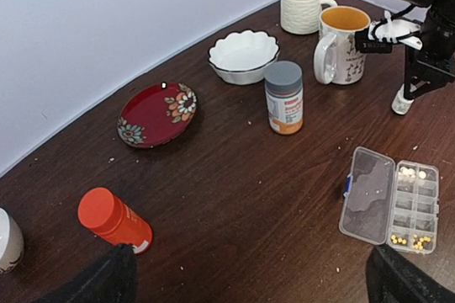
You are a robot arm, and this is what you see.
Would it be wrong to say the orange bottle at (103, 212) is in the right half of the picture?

Yes

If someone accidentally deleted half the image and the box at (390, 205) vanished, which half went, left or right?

Right

